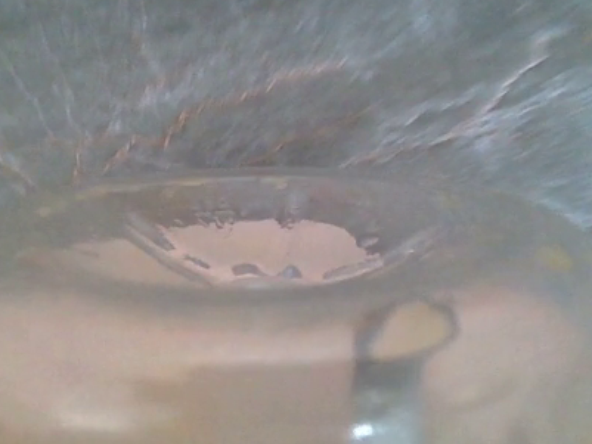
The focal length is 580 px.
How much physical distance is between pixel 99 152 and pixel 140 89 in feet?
0.052

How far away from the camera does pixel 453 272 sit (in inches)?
5.07

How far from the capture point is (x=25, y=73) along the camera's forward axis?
11.8 cm

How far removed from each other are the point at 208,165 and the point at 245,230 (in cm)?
1.7

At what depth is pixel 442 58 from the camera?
0.409ft

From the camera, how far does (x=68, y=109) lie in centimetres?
11.9

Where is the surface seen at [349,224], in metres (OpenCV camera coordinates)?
(0.012, 0.001, 0.130)

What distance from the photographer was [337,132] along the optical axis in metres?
0.124

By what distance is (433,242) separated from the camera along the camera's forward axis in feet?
0.428

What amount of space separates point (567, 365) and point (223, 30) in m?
0.103

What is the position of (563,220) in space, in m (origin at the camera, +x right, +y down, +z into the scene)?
(0.057, 0.000, 0.129)

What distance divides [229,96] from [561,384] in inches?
3.73

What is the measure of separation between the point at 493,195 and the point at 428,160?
1.7 cm

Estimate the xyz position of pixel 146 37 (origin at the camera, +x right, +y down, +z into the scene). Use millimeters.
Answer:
(-31, -38, 120)

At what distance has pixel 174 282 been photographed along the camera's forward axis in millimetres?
124

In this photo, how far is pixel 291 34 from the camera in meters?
0.122

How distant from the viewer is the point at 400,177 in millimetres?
125

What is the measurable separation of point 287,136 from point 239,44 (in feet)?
0.070
